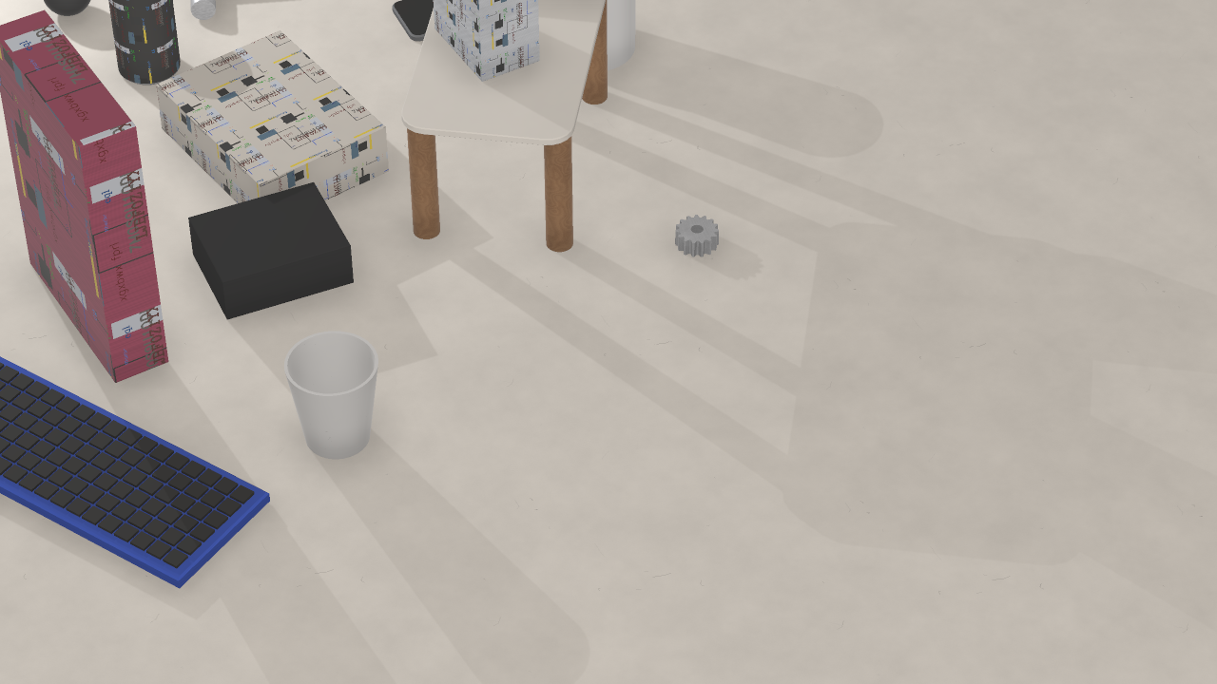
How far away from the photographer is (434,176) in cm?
308.2

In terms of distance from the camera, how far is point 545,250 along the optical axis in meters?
3.119

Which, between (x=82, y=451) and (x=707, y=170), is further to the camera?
(x=707, y=170)

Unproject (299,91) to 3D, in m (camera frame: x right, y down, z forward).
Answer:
(-0.317, -0.257, 3.208)

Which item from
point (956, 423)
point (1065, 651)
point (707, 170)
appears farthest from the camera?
point (707, 170)

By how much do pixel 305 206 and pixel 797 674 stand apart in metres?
0.732

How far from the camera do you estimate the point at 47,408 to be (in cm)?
293.5

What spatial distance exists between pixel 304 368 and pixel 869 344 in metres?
0.547

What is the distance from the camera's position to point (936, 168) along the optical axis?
3209mm

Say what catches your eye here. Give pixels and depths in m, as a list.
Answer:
- gear (697,236): 3.106 m
- keyboard (115,480): 2.866 m

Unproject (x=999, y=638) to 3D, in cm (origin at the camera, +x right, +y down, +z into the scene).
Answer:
(34.3, 26.1, 274.5)

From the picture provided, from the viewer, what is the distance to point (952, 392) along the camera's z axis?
297.0cm

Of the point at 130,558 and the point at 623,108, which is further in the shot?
the point at 623,108

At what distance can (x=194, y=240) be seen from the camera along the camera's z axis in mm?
3087

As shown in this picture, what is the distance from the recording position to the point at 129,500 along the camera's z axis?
2.847m

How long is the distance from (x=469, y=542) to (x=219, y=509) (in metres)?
0.230

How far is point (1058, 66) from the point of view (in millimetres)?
3330

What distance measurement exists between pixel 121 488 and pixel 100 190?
0.898ft
